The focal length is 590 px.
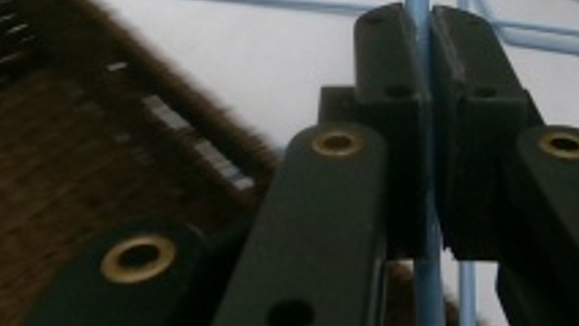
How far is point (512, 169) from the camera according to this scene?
0.078m

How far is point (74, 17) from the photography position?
0.909ft

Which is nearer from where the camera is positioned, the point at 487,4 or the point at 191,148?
the point at 191,148

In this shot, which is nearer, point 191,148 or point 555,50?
point 191,148

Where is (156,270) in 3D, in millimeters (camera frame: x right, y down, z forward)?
(-14, 11, 68)

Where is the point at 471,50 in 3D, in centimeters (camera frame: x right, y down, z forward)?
(3.1, -1.9, 9.6)

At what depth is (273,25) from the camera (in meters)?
0.410

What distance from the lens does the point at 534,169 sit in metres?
0.072

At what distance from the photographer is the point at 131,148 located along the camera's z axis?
35.6 centimetres

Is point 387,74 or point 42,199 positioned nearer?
point 387,74

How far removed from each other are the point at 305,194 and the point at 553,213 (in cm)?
2.9

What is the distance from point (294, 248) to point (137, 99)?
22.8 cm

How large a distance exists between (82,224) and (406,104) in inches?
10.80

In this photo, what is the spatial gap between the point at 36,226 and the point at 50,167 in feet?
0.124

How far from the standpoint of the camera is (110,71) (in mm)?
286

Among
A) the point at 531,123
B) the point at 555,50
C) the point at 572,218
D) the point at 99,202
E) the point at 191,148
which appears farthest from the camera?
the point at 555,50

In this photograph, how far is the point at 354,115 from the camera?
0.093 metres

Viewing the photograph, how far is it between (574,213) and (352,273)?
0.027 meters

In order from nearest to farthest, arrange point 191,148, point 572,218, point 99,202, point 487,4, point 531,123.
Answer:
point 572,218 → point 531,123 → point 191,148 → point 99,202 → point 487,4

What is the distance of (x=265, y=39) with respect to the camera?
403mm

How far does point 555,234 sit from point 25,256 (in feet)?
1.000

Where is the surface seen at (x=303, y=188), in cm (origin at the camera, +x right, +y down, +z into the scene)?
(0.2, 0.3, 7.3)

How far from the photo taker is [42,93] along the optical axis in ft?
1.259
